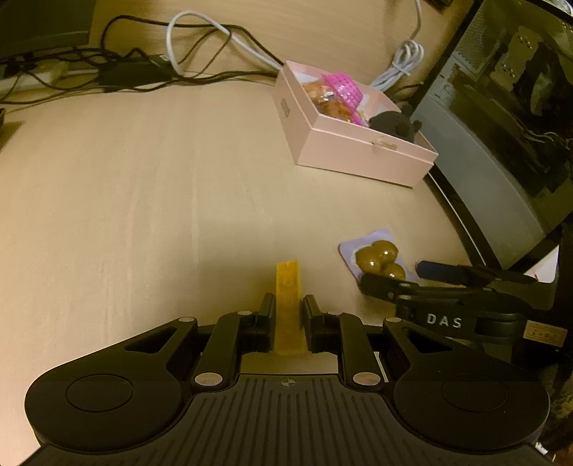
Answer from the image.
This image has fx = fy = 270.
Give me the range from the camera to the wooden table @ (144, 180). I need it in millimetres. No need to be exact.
209 mm
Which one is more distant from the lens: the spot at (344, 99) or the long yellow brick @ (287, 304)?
the spot at (344, 99)
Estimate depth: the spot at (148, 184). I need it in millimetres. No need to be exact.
208 mm
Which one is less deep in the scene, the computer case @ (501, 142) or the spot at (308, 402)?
the spot at (308, 402)
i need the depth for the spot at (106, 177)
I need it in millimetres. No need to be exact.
195 mm
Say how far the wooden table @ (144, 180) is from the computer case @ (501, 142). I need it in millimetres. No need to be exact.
451 mm
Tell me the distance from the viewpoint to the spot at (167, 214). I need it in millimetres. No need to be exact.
198 mm
